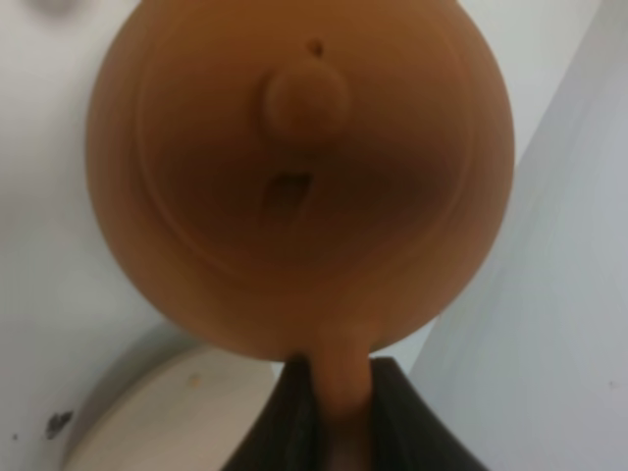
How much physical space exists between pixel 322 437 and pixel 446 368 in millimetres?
372

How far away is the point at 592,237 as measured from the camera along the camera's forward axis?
417mm

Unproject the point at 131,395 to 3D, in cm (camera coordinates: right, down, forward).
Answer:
(-6.6, 5.8, 21.9)

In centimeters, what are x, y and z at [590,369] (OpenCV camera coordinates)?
(18.5, 8.7, 39.8)

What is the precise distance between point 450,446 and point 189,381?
6.29 inches

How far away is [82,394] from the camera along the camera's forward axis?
0.206 m

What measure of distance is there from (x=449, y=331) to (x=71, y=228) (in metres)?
0.338

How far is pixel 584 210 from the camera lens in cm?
42.5

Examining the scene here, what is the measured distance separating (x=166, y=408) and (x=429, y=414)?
0.499 feet

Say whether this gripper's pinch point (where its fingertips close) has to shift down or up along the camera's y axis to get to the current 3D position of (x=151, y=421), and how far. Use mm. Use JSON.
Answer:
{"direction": "down", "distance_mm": 37}

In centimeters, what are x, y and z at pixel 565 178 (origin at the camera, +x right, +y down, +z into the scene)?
(18.5, -4.4, 43.7)

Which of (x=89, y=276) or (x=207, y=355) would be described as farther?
(x=207, y=355)

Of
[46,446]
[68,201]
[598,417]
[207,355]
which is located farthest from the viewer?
[598,417]

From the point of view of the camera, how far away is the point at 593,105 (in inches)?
17.18

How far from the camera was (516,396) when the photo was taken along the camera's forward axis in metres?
0.420

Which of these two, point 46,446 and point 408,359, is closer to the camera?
point 46,446

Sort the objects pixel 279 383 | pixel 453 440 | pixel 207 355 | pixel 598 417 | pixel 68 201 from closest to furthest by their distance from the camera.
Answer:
pixel 453 440 < pixel 279 383 < pixel 68 201 < pixel 207 355 < pixel 598 417

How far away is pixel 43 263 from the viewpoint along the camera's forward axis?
175 mm

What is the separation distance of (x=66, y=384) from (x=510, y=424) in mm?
321

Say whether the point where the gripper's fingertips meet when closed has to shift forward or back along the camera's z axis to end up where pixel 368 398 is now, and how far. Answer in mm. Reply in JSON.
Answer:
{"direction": "back", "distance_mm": 19}

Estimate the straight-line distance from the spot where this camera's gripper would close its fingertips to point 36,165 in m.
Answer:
0.103

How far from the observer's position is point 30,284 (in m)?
0.175

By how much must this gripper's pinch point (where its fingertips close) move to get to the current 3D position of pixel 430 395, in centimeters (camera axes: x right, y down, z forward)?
(8.5, 8.9, 33.3)

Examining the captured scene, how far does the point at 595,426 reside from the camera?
15.31 inches

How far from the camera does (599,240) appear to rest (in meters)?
0.415

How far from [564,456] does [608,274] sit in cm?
12.5
